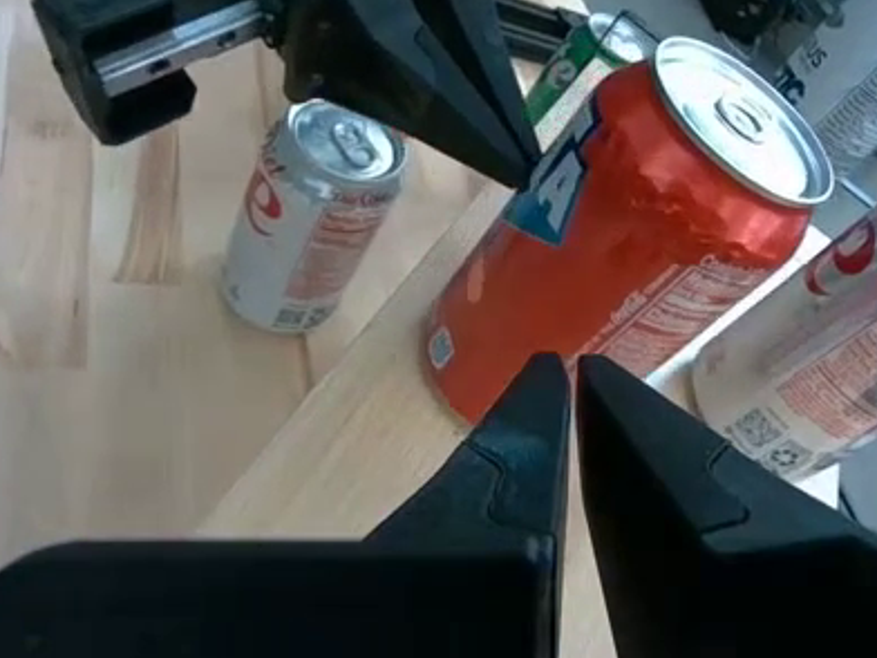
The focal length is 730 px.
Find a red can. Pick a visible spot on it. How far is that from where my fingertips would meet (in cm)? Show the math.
Where the fingertips would meet: pixel (588, 389), depth ≈ 10.9 cm
Red can: pixel (652, 224), depth ≈ 16.6 cm
Ahead = object depth − fingertip depth = 16.6 − 10.9 = 5.7 cm
Right of the fingertips ≈ 2.0 cm
Down from the fingertips ≈ -2.8 cm
Straight-line distance = √(ahead² + right² + down²) = √(5.7² + 2.0² + (-2.8)²) = 6.7 cm
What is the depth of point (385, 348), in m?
0.23
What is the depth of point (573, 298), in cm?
18.6
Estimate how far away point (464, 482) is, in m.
0.07
